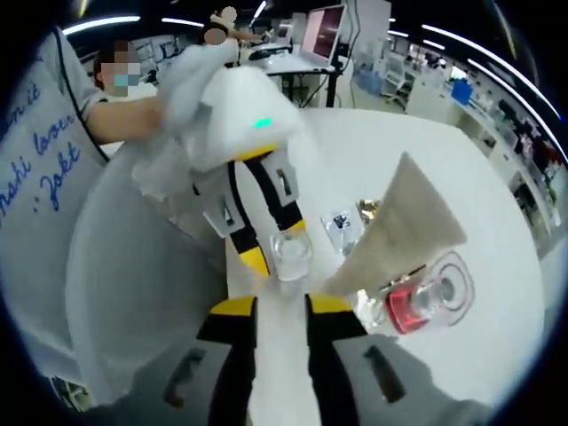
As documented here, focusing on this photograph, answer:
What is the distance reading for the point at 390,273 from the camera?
0.109 metres

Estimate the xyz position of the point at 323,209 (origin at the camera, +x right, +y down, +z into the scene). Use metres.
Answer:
(0.065, -0.004, 0.294)

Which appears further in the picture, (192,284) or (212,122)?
(192,284)

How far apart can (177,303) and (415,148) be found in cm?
63.2

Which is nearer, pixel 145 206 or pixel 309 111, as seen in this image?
pixel 145 206

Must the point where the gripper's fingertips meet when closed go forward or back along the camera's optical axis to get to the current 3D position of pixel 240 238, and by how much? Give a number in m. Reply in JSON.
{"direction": "forward", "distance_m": 0.033}

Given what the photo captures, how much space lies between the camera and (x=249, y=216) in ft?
0.945

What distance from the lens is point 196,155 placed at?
9.6 cm

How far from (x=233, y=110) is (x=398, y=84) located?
3495 millimetres

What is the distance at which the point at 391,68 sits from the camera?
2080 millimetres

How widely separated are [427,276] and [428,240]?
2.3cm

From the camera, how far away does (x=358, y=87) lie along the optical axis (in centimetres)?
276.1

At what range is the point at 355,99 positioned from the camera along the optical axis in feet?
7.735

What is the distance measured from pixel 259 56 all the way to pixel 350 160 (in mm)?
612

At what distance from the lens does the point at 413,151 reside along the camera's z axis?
0.400m

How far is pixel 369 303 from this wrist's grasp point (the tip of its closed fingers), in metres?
0.053

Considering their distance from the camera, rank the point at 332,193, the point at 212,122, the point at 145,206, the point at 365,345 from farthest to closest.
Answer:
the point at 332,193 > the point at 145,206 > the point at 212,122 > the point at 365,345

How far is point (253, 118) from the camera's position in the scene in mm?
80

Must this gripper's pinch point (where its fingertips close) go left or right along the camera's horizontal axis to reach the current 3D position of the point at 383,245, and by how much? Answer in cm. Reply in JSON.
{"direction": "right", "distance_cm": 5.7}

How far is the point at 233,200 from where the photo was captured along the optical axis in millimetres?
150

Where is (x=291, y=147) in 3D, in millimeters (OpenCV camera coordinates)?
(19, -139, 390)

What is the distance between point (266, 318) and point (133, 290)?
0.520 ft

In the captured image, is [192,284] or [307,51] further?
[307,51]

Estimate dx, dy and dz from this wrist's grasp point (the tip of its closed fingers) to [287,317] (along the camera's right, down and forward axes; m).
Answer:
(-0.005, 0.073, 0.073)

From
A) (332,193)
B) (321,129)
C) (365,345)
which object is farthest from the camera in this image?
(321,129)

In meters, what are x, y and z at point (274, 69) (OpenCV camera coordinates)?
(-0.025, -0.430, 0.446)

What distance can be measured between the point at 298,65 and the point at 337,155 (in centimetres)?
37.9
